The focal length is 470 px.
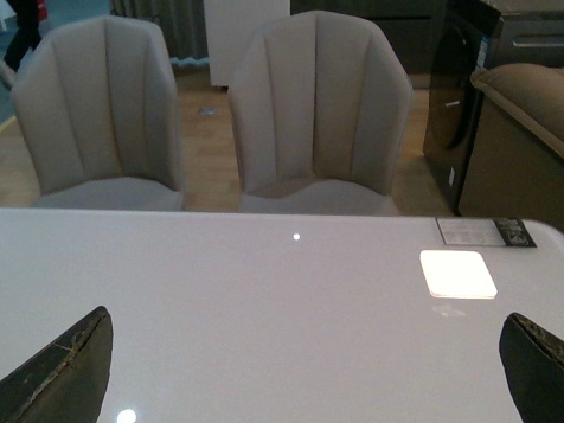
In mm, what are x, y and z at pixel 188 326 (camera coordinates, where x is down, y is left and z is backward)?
(145, 117, -588)

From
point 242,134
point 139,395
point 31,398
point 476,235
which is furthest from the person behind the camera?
point 242,134

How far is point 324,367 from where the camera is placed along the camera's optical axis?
533 mm

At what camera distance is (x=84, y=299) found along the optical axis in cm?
62.8

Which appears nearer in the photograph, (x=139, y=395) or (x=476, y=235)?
(x=139, y=395)

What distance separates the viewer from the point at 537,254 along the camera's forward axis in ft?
2.36

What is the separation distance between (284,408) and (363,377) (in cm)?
9.7

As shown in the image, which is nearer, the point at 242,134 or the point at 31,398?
the point at 31,398

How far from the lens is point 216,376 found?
52.0 centimetres

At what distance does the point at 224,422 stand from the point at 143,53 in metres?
0.94

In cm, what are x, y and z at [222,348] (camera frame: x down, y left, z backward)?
(16.4, 7.1, -55.6)

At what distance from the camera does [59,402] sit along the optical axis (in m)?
0.08

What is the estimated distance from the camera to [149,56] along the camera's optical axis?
3.734ft

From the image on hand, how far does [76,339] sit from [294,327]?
20.52 inches

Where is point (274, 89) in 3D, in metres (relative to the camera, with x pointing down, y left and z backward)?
(-0.299, 0.019, -1.164)

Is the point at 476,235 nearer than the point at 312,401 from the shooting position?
No

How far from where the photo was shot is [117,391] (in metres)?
0.50

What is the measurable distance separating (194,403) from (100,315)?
17.27 inches

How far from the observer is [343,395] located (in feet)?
1.65

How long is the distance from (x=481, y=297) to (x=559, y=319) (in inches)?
3.73

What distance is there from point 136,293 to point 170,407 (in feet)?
0.66

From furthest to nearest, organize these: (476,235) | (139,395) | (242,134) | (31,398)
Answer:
(242,134)
(476,235)
(139,395)
(31,398)

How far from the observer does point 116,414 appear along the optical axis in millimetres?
472
